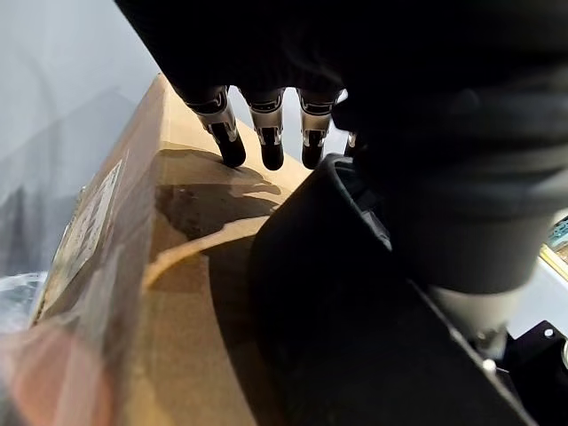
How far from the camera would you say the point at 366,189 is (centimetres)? Somewhere near 11.8 centimetres.
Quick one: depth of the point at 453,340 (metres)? Depth: 0.056 metres.
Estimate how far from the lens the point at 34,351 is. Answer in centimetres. Close to 13.1 centimetres.
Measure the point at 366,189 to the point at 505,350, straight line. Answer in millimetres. Around 165 millimetres, point to point.
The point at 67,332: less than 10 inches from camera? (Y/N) Y
